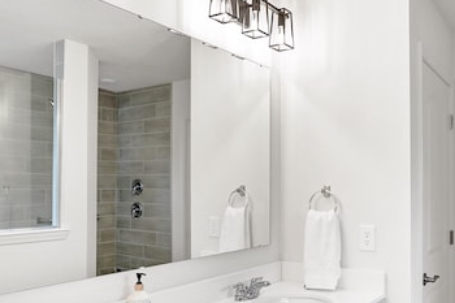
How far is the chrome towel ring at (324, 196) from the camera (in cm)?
234.0
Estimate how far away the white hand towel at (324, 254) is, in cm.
222.3
